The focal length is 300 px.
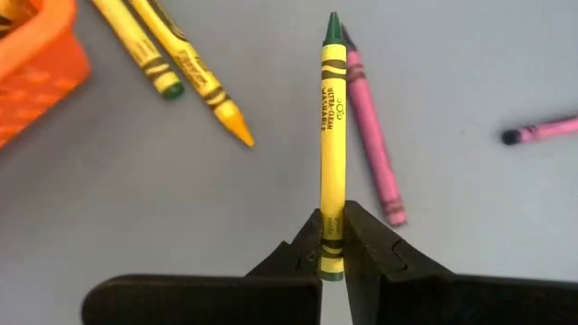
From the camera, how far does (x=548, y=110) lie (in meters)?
0.162

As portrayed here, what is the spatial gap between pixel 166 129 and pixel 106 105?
2.3 cm

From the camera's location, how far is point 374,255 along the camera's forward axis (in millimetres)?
66

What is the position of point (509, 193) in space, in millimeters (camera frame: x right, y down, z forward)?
(119, 17, 158)

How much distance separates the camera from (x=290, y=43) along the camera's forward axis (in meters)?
0.127

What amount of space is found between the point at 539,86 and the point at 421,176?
0.288 feet

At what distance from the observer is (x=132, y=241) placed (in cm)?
11.6

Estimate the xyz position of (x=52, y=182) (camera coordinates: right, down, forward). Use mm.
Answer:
(-87, 7, 109)

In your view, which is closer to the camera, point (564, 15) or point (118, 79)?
point (118, 79)

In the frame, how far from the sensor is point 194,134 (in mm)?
120

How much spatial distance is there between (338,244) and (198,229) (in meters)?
0.062

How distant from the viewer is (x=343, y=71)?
0.099 meters

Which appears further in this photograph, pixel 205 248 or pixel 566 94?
pixel 566 94

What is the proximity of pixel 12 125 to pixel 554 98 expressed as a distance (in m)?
0.246

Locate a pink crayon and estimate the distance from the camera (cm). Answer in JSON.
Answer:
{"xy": [372, 145], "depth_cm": 13.2}

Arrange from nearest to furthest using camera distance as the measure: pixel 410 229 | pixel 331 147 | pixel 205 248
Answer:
pixel 331 147 < pixel 205 248 < pixel 410 229

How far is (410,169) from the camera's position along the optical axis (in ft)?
0.471

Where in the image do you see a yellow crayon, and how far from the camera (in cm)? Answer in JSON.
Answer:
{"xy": [332, 145], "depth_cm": 10.0}

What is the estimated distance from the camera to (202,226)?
0.122 metres
